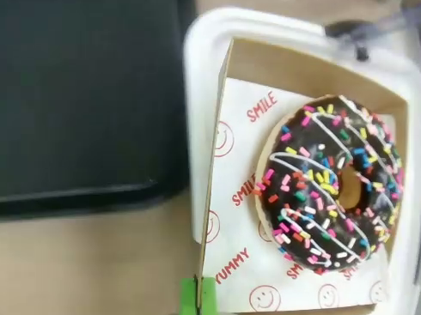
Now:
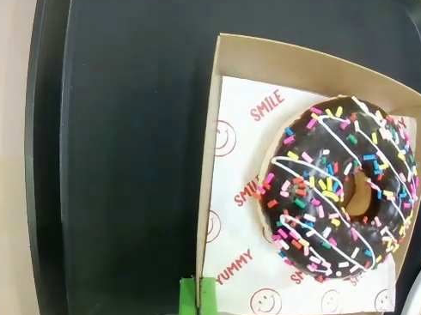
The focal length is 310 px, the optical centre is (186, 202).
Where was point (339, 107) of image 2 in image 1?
moved
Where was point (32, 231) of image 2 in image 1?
out of view
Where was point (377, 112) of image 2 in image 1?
moved
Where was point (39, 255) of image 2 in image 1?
out of view
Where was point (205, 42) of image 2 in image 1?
out of view
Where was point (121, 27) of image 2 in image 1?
out of view
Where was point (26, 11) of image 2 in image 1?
out of view
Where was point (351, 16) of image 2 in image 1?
out of view
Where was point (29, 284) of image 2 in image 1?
out of view
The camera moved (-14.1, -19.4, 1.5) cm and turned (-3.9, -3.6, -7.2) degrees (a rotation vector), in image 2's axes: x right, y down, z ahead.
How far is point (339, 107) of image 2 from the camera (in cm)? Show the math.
In image 1: it moved, so can't triangulate
Depth by eye ≈ 12.5 cm
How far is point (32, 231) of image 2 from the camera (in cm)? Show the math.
In image 1: out of view, so can't triangulate
Depth by eye ≈ 15.0 cm
